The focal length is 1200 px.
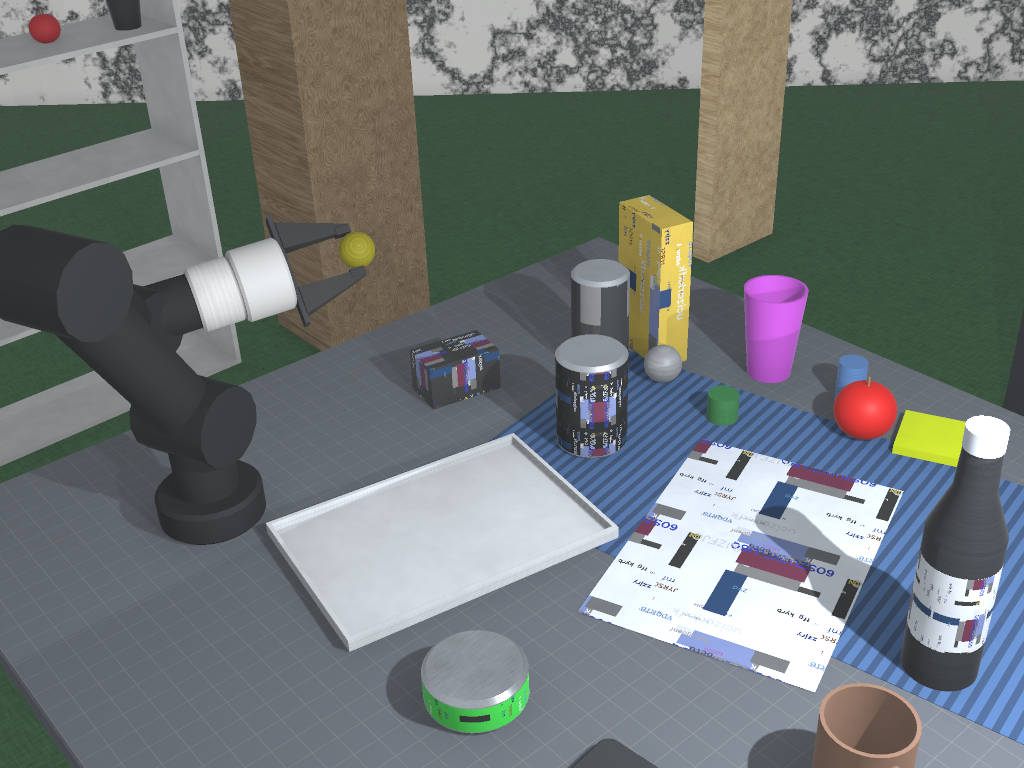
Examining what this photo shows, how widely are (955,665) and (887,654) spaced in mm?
63

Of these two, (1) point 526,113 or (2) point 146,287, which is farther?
(1) point 526,113

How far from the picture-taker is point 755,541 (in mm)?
1113

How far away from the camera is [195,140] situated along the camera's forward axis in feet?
8.527

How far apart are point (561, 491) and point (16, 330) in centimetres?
170.0

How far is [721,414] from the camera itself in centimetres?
127.3

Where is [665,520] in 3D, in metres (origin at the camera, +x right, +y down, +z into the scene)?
(0.147, 0.131, 1.144)

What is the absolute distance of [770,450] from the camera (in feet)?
4.060

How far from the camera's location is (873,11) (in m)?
4.387

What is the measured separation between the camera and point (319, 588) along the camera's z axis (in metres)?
1.074

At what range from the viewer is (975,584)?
0.889m

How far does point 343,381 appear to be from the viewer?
1.387 metres

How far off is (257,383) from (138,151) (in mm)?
1416

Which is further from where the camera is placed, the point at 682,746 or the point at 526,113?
the point at 526,113

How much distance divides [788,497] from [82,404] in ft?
6.564

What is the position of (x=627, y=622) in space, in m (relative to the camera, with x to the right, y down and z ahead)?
(0.099, 0.205, 1.026)

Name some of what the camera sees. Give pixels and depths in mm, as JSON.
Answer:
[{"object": "box", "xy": [656, 273], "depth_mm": 1328}, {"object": "can", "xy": [600, 299], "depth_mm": 1317}]

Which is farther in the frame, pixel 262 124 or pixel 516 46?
pixel 516 46
